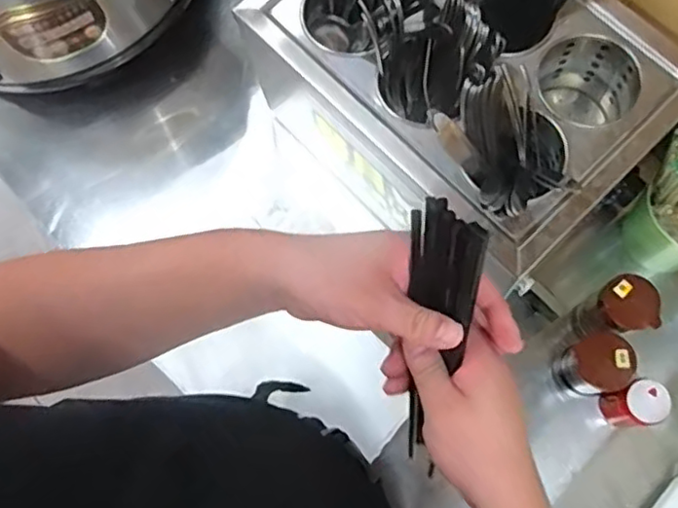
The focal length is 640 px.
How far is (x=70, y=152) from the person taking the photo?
1.047 meters

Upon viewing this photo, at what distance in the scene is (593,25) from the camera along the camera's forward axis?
635 mm

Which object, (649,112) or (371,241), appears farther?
(649,112)

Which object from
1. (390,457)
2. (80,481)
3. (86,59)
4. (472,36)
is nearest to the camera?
(80,481)

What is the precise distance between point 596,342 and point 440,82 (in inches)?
12.30

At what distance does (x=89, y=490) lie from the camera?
1.032ft

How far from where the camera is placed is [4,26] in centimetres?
72.8

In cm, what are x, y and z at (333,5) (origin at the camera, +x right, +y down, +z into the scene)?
(-0.5, -27.2, 69.4)

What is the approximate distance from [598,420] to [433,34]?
0.526m

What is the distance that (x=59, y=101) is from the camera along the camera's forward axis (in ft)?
2.959

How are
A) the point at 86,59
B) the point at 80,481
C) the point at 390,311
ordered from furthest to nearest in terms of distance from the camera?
the point at 86,59
the point at 390,311
the point at 80,481

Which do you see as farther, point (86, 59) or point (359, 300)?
point (86, 59)

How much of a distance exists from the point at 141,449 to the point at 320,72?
405 mm

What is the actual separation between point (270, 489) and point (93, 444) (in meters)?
0.121

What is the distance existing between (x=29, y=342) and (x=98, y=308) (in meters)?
0.045

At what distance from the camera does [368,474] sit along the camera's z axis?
496 mm

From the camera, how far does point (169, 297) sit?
0.417 m

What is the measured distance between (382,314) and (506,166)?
30.1 cm

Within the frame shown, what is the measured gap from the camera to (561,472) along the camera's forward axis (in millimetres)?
810

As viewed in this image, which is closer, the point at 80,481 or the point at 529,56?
the point at 80,481

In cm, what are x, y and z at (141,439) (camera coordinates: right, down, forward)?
(-11.7, 11.0, 38.7)

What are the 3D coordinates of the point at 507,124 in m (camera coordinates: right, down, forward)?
(0.168, -0.129, 0.622)

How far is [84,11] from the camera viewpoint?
749mm
